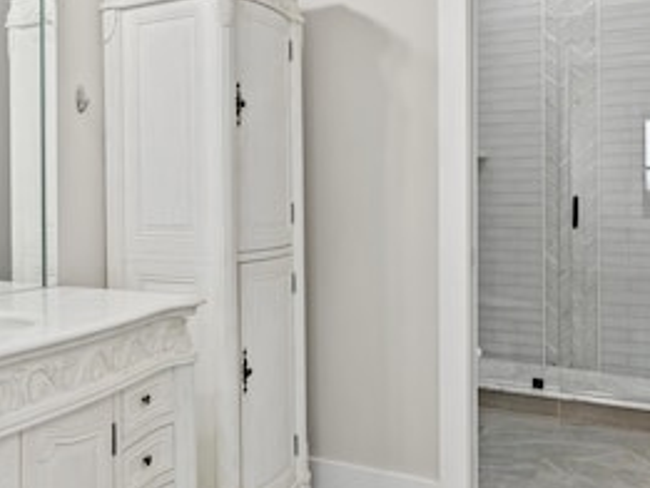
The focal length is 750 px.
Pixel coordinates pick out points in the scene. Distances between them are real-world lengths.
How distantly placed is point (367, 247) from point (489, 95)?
2.17m

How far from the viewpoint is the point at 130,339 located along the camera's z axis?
1588 millimetres

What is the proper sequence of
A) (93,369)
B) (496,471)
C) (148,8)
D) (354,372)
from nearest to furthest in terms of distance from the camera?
(93,369) → (148,8) → (354,372) → (496,471)

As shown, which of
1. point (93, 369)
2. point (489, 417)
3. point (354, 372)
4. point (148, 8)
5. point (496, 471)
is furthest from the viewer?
point (489, 417)

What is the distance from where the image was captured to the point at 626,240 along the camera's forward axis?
4249 millimetres

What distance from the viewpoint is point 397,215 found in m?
2.62

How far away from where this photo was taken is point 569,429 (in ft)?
12.5

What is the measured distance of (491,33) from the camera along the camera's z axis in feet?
14.6

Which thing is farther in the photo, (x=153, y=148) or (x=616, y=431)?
(x=616, y=431)

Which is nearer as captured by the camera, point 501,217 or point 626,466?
point 626,466

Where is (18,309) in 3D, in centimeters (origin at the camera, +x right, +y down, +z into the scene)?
(-71, 15, 165)

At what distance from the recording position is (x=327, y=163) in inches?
107

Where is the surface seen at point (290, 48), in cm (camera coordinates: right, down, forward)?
(-12, -65, 243)

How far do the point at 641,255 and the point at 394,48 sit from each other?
2296mm

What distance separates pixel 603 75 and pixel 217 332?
119 inches

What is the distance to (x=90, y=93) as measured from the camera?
2.17m

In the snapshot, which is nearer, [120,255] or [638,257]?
[120,255]

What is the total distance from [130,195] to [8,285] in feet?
1.47

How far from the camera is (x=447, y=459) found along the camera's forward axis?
257cm

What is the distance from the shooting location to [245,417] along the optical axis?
2.21 m

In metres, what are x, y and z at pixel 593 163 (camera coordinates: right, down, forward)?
(1.44, -0.45, 4.28)

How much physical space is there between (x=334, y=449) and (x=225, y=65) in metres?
1.46

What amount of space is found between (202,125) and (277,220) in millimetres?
452
